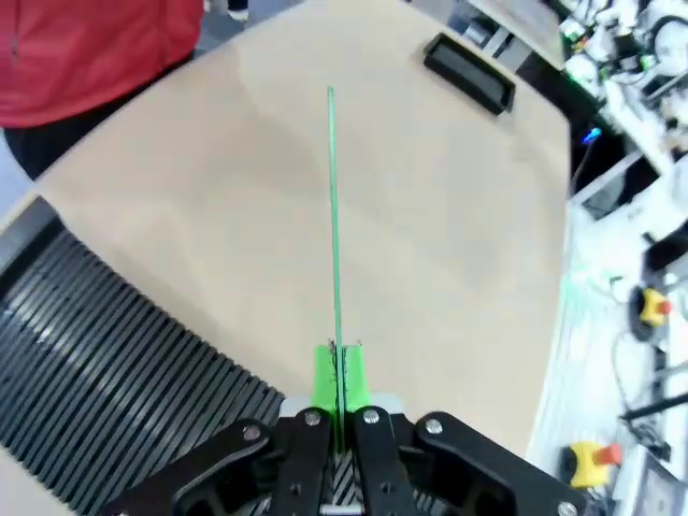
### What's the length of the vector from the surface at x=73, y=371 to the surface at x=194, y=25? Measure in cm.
About 50.2 cm, straight-line.

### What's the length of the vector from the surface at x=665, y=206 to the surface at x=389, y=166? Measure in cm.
About 62.9 cm, straight-line.

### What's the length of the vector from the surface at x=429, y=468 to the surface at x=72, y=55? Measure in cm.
About 51.9 cm, straight-line.

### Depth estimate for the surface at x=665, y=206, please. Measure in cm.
It's about 60.4 cm away.

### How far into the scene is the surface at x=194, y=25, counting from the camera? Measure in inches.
Maybe 18.8 in.

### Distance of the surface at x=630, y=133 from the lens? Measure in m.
Estimated at 1.370 m.

